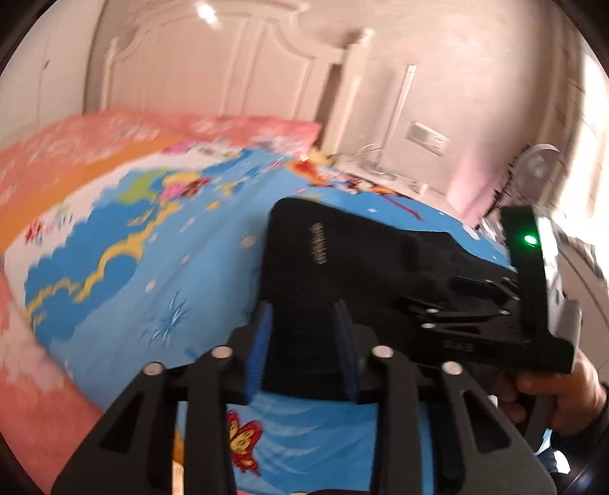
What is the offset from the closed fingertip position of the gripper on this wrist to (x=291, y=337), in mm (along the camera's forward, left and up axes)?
(48, 9, -34)

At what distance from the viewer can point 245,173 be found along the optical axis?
46.3cm

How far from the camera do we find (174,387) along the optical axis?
2.37 inches

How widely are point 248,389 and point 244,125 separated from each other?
2.727 feet

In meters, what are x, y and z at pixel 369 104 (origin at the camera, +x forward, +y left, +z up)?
(0.805, -0.268, 0.597)

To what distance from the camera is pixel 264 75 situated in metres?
0.76

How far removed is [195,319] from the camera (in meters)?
0.18

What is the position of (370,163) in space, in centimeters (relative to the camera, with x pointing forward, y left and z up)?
(87.1, -26.5, 35.0)

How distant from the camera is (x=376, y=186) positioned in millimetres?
582

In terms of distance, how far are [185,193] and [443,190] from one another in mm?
1048

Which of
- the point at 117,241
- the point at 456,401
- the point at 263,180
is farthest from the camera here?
the point at 263,180

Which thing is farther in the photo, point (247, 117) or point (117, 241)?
point (247, 117)

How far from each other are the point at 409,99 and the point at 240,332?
40.84 inches

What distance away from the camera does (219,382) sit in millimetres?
61

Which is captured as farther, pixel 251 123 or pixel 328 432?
pixel 251 123

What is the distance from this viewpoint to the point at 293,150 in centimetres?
63.3

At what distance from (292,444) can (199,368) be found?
110 mm

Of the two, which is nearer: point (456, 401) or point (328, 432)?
point (456, 401)

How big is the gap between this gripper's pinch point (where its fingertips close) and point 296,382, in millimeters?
64

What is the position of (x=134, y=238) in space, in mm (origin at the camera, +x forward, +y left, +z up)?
(235, 208, 16)

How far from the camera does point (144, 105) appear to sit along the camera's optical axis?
88.2 cm

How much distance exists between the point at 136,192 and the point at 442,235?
545 millimetres

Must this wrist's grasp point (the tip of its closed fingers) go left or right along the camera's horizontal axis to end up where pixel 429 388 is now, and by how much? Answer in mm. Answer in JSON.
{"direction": "right", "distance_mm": 42}

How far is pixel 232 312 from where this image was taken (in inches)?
7.63

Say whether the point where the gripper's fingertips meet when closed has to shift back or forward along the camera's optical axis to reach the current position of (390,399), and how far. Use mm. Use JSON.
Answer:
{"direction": "back", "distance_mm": 77}

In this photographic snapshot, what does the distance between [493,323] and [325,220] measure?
8.60 inches

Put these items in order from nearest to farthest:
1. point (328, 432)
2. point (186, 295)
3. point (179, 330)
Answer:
point (328, 432) → point (179, 330) → point (186, 295)
